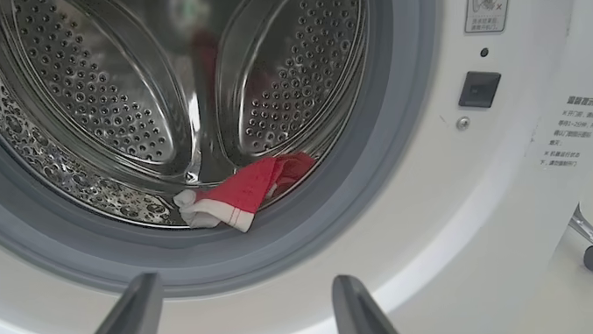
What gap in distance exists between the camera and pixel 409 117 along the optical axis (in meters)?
0.28

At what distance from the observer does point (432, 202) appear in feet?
1.01

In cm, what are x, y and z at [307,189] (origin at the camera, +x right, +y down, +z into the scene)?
(0.7, 1.7, 30.8)

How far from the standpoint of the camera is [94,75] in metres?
0.57

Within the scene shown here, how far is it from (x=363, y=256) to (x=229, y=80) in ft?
1.20

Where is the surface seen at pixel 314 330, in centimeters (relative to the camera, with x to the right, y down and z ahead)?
(1.5, 13.4, 33.8)

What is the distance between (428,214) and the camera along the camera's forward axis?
1.019 ft

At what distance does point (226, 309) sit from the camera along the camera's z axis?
329mm

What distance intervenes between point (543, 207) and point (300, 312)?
189 mm

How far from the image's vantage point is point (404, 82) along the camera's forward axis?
0.894 feet

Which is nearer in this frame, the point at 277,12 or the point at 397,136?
the point at 397,136

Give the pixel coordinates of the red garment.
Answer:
(242, 189)

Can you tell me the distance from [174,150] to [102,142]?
0.10m

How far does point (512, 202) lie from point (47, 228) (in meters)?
0.32

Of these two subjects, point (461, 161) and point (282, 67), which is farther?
point (282, 67)

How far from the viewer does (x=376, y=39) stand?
0.28m

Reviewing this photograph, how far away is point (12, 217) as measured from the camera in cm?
27.6
